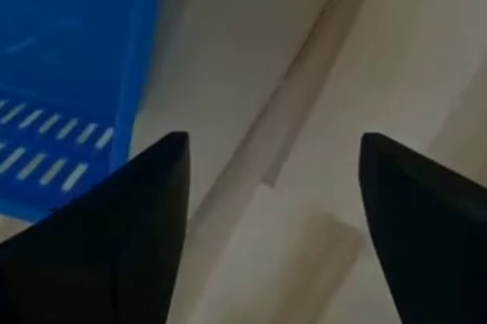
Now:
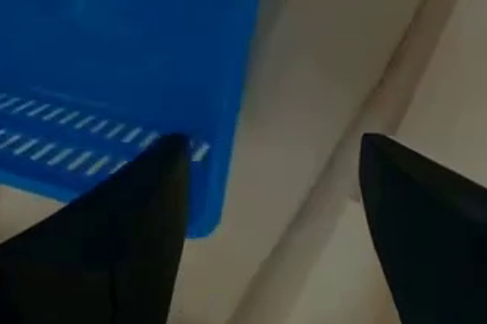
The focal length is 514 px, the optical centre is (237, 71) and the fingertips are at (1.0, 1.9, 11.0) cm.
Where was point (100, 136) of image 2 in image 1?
out of view
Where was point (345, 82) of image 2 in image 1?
[262, 61]
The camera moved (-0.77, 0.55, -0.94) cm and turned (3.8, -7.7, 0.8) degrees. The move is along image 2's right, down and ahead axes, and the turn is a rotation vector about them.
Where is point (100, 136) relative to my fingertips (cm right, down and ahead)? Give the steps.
Match in image 1: out of view, so can't triangulate
Estimated depth ≈ 19.9 cm
Right of the camera = (x − centre x) × depth / focal length = (100 − 237) × 19.9 / 514 = -5.3 cm
Down from the camera = (y − centre y) × depth / focal length = (136 − 71) × 19.9 / 514 = 2.5 cm
Offset = (right, down, depth) − fingertips = (-5.3, 2.5, 19.9) − (1.0, 1.9, 11.0) = (-6.3, 0.6, 8.9) cm
Would the fingertips close on that exact spot? no
